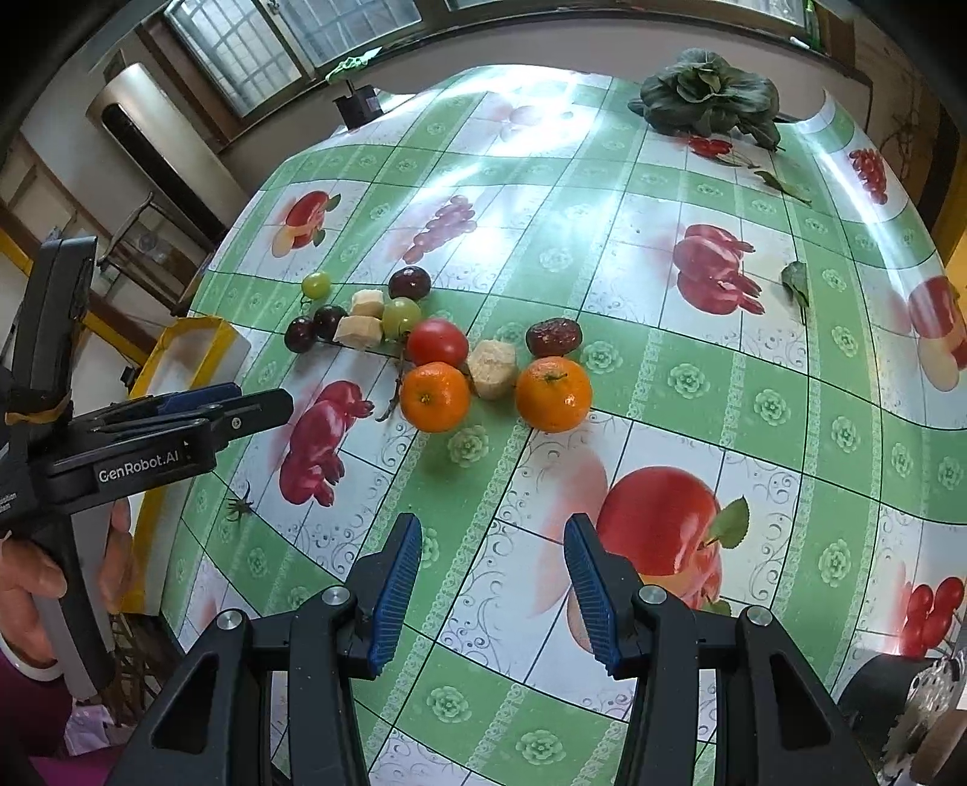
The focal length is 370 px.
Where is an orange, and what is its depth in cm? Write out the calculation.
Pixel: (552, 386)
Edges: (515, 394), (591, 394)
Span in pixels = 591 - 515 = 76 px
Real span ≈ 3.5 cm
Distance from the camera = focal length × real span / span in pixels = 370 × 3.5 / 76 = 17.0 cm
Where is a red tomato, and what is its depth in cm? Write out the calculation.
Pixel: (434, 339)
Edges: (407, 340), (468, 342)
Span in pixels = √((468 - 407)² + (342 - 340)²) = 61 px
Real span ≈ 3.4 cm
Distance from the camera = focal length × real span / span in pixels = 370 × 3.4 / 61 = 20.6 cm
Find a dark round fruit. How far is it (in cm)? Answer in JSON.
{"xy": [411, 282], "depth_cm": 22.9}
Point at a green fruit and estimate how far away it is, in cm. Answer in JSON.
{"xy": [317, 285], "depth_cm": 28.0}
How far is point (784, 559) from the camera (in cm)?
12.4
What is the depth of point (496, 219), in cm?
26.4
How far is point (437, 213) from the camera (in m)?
0.294
